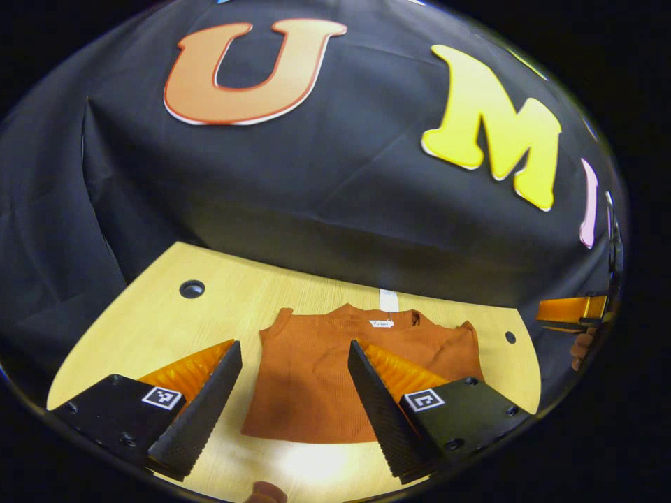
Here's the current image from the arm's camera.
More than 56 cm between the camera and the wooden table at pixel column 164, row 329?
No
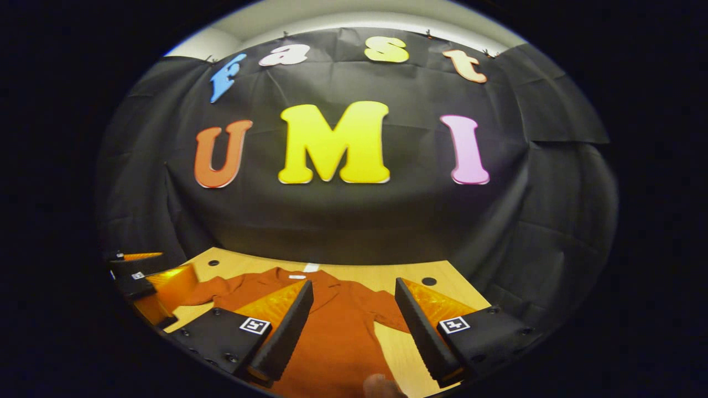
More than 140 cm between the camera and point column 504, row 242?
No
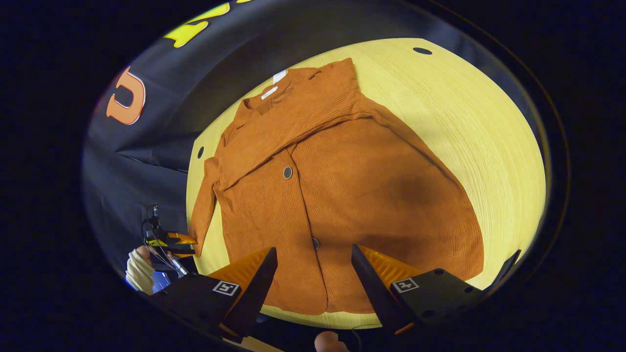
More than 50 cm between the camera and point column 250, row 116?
No
